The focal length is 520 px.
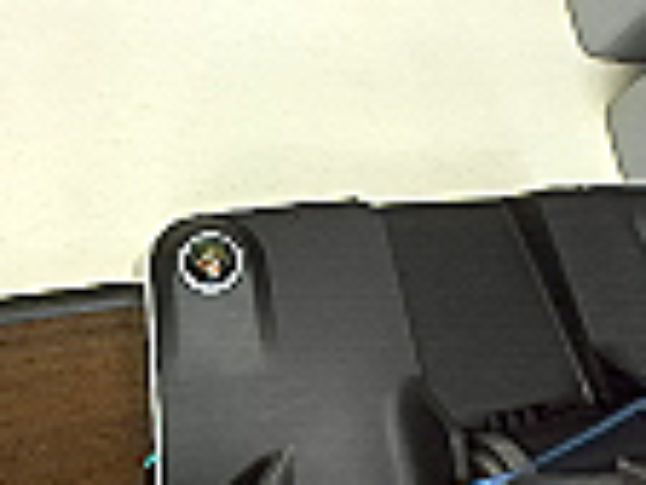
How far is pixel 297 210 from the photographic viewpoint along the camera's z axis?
507mm

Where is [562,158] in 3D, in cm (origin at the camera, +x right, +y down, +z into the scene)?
(45.3, -15.8, 96.1)

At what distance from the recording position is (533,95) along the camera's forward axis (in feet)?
3.234

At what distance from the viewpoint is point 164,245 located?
1.536 feet

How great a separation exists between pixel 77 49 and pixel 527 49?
80.2 centimetres

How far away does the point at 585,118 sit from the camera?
1.001 m

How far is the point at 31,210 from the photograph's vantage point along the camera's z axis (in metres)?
0.732

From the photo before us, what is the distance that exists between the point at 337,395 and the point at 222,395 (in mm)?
96

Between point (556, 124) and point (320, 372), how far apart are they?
0.774 metres

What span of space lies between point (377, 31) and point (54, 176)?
0.583 metres

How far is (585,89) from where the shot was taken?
1022 millimetres

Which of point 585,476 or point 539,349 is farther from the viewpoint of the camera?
point 539,349

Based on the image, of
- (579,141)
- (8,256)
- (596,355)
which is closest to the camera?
(596,355)

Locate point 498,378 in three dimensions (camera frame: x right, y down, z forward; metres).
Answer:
(0.174, 0.134, 0.504)

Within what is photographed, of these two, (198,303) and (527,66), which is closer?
(198,303)

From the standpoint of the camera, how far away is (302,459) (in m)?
0.424

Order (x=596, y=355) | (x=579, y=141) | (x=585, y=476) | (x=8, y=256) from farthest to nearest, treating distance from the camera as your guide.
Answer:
(x=579, y=141), (x=8, y=256), (x=596, y=355), (x=585, y=476)

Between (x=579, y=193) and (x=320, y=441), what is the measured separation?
40.1 cm

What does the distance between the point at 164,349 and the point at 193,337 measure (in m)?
0.024

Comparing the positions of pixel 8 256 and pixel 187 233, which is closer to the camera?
pixel 187 233

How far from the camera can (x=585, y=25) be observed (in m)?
1.034

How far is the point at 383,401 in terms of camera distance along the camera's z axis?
449mm

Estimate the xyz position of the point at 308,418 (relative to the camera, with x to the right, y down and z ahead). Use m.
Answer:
(-0.011, 0.147, 0.438)
